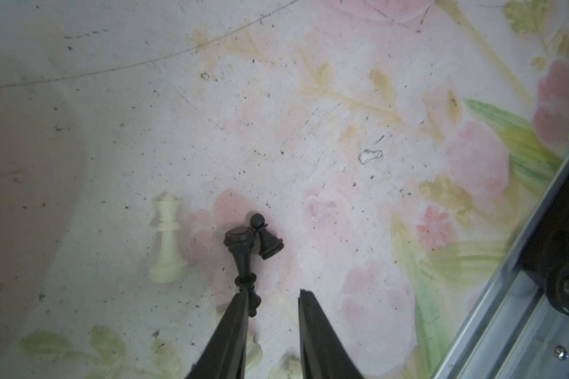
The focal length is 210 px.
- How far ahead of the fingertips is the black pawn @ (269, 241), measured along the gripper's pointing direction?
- 33 millimetres.
